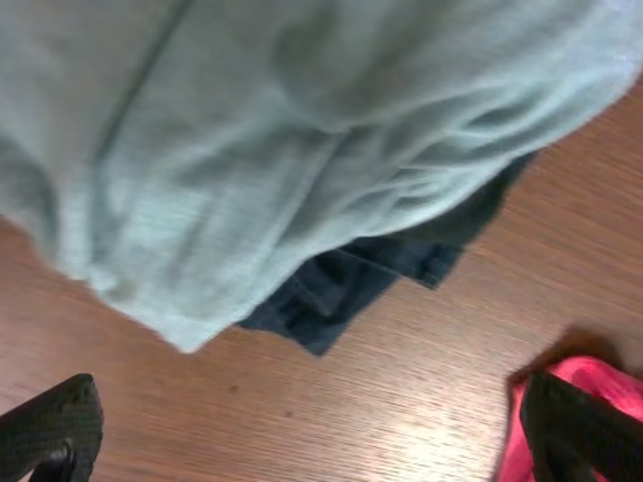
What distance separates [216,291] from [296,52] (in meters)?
0.060

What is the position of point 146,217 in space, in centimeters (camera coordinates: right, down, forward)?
(-4.1, -0.5, 10.0)

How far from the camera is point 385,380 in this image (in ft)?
0.684

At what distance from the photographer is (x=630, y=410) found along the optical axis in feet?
0.651

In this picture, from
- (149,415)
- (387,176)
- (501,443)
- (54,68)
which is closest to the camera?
(54,68)

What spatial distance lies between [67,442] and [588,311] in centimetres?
22.2

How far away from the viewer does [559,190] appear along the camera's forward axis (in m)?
0.193

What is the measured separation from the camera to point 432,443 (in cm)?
22.3

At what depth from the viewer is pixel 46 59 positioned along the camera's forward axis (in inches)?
3.44

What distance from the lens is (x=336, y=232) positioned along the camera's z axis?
0.124 m

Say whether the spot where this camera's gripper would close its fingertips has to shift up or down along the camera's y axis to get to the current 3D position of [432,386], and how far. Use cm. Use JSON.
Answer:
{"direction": "down", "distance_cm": 3.7}

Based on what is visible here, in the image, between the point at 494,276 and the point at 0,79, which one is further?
the point at 494,276

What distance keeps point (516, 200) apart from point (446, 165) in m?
0.099

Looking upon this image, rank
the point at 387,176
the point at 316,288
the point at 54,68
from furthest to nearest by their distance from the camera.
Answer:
the point at 316,288 → the point at 387,176 → the point at 54,68

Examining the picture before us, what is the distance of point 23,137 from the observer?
0.322 feet

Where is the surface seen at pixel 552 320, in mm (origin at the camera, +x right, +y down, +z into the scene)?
(112, 39, 211)

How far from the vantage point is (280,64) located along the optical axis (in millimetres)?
92

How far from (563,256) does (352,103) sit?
0.505ft

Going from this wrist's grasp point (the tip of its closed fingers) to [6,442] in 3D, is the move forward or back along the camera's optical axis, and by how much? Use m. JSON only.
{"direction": "back", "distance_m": 0.029}

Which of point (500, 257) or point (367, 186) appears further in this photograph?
point (500, 257)

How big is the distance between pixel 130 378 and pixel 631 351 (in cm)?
24.5

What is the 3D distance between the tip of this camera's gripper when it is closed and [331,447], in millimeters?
139

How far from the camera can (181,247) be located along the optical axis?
0.104 m

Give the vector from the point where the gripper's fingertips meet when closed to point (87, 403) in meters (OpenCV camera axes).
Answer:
(-0.046, 0.000, -0.007)

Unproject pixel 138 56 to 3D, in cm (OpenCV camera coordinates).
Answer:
(-3.5, -3.6, 8.3)

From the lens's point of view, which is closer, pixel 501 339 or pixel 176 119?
pixel 176 119

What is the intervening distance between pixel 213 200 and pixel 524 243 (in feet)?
0.500
